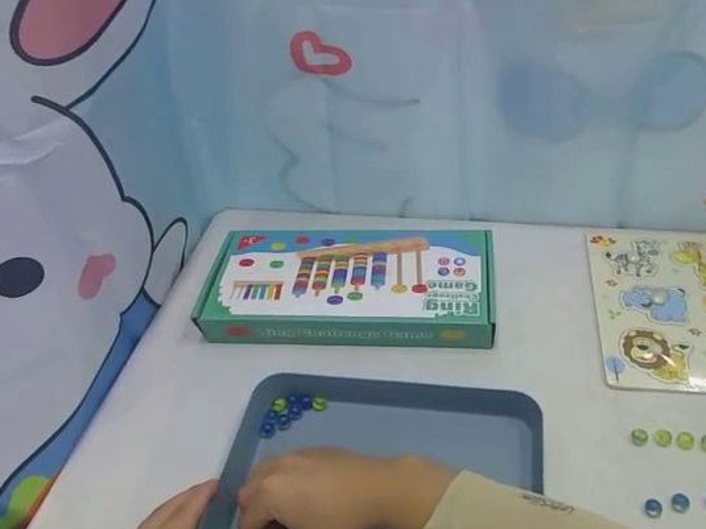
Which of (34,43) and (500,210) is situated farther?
(500,210)

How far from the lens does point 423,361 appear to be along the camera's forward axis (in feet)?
2.144

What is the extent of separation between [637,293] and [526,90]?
27.2 cm

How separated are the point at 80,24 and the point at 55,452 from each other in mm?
433

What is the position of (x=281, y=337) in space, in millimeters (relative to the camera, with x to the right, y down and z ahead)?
(-74, 84, 685)

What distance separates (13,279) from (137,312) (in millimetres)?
180

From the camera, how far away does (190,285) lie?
78.5 centimetres

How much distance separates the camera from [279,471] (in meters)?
0.522

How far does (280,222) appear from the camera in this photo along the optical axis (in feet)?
2.876

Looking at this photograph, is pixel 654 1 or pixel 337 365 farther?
pixel 337 365

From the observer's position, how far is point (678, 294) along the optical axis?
665mm

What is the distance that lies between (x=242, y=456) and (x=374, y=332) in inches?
6.93

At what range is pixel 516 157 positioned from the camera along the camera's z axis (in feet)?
2.296

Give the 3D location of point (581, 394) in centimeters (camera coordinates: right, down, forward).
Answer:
(21.6, 13.6, 60.6)

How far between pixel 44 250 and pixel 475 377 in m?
0.413

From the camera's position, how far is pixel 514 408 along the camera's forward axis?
598mm

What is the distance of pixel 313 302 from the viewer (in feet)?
2.245

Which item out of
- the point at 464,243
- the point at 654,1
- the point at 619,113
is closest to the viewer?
the point at 654,1

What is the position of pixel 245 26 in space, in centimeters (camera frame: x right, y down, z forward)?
(-11.3, -27.4, 63.5)

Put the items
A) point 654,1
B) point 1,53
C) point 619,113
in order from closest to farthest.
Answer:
point 1,53
point 654,1
point 619,113

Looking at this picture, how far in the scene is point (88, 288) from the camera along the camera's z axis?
0.618 meters

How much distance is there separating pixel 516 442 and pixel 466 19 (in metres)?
0.442
